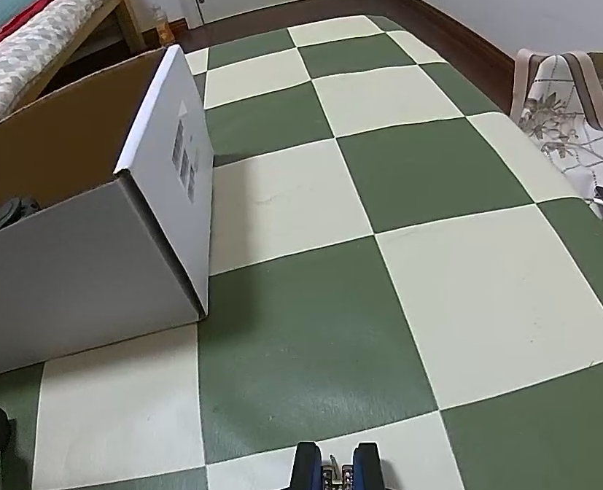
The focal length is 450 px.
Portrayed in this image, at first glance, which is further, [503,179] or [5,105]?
[5,105]

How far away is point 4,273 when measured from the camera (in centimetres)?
13.0

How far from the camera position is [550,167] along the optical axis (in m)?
0.20

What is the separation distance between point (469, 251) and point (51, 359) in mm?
177

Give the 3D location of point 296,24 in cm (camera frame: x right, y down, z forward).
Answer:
(-3.7, -94.3, 174.5)

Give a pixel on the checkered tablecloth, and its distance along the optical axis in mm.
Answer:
[413, 299], 154 mm

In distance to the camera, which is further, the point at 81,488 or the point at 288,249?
the point at 288,249

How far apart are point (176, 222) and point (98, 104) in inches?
4.41

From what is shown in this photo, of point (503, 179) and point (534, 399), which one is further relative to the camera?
point (503, 179)

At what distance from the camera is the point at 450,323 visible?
14.4cm

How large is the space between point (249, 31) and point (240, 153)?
1791 mm

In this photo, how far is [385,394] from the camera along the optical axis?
0.13m

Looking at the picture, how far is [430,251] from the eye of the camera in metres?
0.17

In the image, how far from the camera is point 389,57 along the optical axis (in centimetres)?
30.7

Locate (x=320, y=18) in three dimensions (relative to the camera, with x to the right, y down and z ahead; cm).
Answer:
(6.1, -98.1, 175.7)

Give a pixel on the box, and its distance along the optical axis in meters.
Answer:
(48,277), 0.136 meters

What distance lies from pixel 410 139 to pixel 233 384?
151mm

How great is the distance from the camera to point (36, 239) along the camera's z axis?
0.409 feet

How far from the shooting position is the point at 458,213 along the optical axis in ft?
0.59
